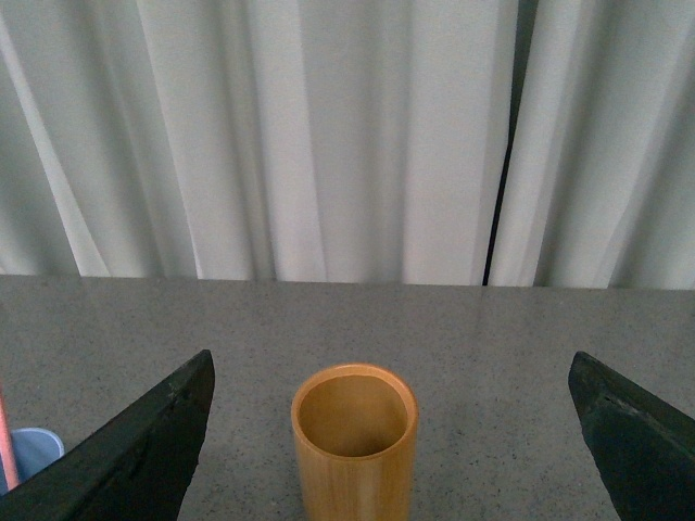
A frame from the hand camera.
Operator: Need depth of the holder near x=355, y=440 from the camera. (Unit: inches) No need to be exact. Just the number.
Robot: 13
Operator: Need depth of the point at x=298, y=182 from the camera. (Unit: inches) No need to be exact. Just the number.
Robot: 22
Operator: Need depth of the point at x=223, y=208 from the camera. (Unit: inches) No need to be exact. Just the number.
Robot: 24
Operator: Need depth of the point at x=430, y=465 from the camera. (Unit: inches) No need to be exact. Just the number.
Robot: 15
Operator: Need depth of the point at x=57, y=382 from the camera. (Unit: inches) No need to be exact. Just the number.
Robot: 19
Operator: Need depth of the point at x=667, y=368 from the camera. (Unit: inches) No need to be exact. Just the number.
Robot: 19
